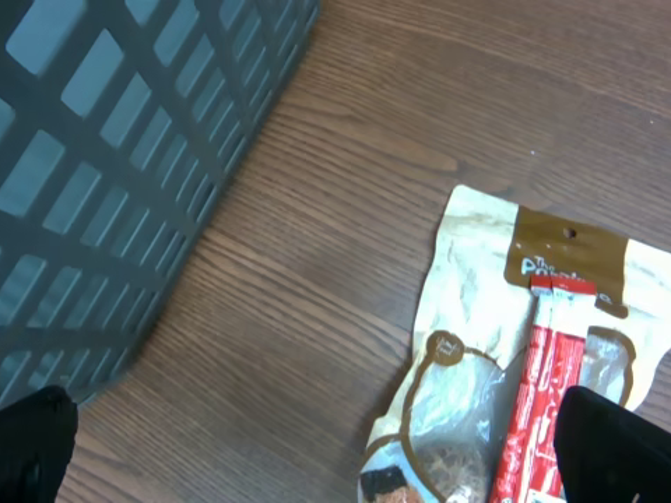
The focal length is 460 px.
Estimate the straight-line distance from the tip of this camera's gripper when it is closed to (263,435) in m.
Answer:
0.21

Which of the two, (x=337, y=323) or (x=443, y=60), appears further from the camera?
(x=443, y=60)

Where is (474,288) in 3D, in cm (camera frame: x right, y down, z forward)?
(8.7, 2.3, 29.0)

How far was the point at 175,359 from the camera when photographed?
0.30 metres

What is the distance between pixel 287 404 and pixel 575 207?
0.23 meters

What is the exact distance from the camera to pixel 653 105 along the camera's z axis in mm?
322

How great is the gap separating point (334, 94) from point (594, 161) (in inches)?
7.27

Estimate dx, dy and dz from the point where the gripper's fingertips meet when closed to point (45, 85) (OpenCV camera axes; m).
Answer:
(-0.071, -0.079, 0.022)

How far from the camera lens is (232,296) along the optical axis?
306 millimetres

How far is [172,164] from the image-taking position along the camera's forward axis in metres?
0.20

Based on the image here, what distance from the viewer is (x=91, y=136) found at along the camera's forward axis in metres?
0.14

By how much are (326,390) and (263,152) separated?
171mm

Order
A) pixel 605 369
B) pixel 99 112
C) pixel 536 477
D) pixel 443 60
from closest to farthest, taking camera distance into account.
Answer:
pixel 99 112, pixel 536 477, pixel 605 369, pixel 443 60

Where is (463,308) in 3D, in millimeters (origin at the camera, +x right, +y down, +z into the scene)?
(79, 35, 289)

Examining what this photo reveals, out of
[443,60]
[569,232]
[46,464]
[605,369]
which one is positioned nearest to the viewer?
[46,464]

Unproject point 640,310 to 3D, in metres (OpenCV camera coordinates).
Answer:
(0.179, 0.035, 0.275)

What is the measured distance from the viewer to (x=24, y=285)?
14.5cm

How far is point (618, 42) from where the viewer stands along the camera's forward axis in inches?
13.15

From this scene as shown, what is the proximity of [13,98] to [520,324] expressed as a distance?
0.27 m

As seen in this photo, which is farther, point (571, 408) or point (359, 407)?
point (359, 407)

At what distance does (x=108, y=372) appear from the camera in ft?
0.81

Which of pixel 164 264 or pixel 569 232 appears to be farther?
pixel 569 232

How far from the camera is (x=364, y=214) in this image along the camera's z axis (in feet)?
1.03

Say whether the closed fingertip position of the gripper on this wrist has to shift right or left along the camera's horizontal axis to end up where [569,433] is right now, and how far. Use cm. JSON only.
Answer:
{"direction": "right", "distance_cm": 5.0}

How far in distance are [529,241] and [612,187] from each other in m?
0.07

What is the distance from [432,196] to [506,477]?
6.85 inches

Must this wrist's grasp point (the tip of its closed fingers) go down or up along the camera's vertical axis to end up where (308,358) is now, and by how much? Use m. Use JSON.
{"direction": "down", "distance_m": 0.035}
